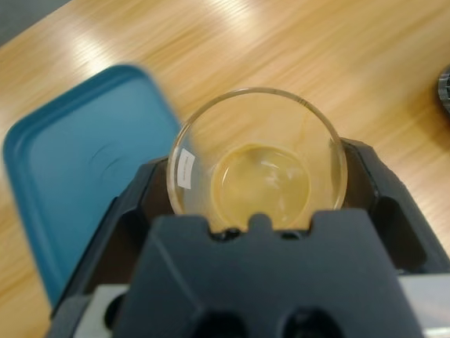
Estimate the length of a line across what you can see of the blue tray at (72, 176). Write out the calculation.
True size ~ 18.6 cm
Edge pixels: (25, 228), (140, 70)
Size in the image = sqrt((140 - 25)**2 + (228 - 70)**2) = 195 px
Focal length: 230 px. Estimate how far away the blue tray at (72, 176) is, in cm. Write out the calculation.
Distance from the camera = focal length * true size / size in the image = 230 * 18.6 / 195 = 21.9 cm
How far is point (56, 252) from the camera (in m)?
0.21
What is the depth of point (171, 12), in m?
0.25
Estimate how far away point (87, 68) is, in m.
0.25
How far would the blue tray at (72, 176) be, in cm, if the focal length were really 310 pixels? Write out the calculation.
Distance from the camera = focal length * true size / size in the image = 310 * 18.6 / 195 = 29.6 cm
